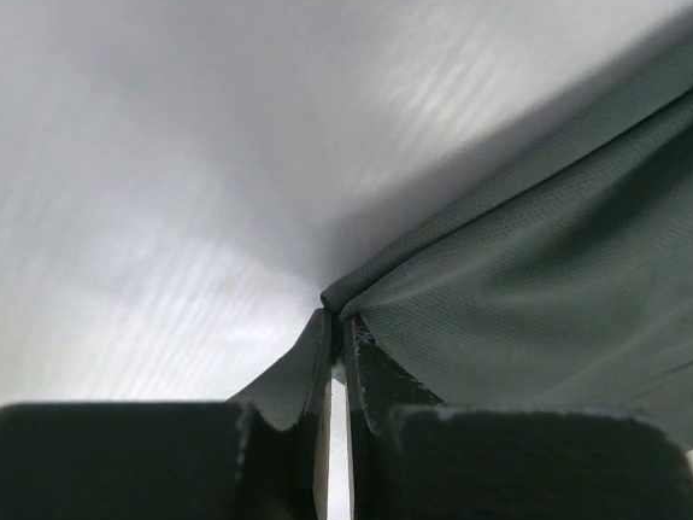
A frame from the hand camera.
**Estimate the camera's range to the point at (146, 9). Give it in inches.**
4.1 in

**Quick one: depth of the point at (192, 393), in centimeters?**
18.2 cm

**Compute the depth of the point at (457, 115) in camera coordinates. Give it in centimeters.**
12.5 cm

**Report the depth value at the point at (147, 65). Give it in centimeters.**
11.0 cm

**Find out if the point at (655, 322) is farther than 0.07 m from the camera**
yes

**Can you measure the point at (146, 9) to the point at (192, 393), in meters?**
0.134 m

